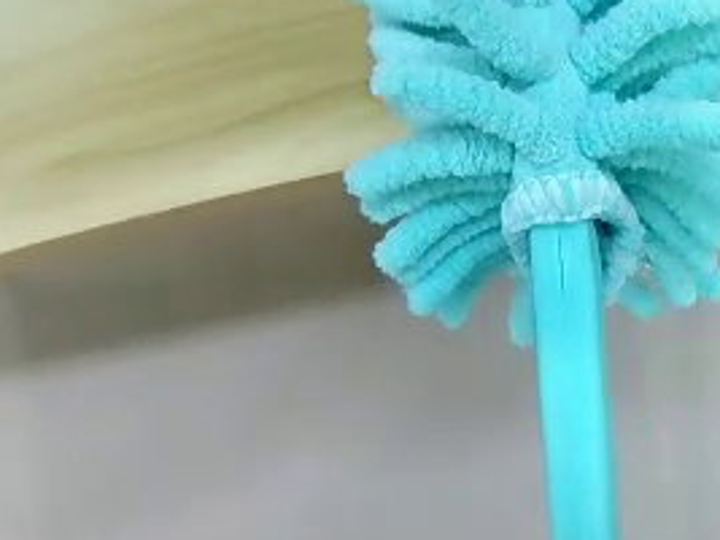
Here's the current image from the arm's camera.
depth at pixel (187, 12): 11.7 in.
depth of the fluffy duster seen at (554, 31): 5.0 in.
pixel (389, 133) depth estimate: 10.7 in.
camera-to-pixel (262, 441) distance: 16.4 in.
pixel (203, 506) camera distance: 16.2 in.
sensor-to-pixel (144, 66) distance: 11.5 in.
